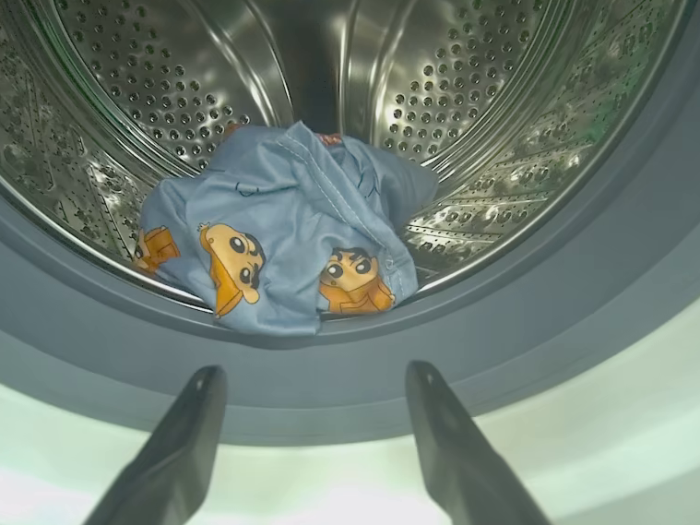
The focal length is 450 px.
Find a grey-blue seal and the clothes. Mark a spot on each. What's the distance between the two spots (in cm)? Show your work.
Grey-blue seal: at (613, 251), depth ≈ 15.7 cm
Clothes: at (283, 237), depth ≈ 21.9 cm
Offset across the image ≈ 12.4 cm
Depth offset = 21.9 − 15.7 = 6.2 cm
Total distance = √(offset across the image² + depth offset²) = √(12.4² + 6.2²) = 13.9 cm
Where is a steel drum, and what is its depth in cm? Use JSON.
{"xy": [476, 86], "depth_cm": 39.6}
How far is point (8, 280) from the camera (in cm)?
16.2
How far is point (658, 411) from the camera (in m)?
0.186
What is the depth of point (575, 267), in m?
0.169
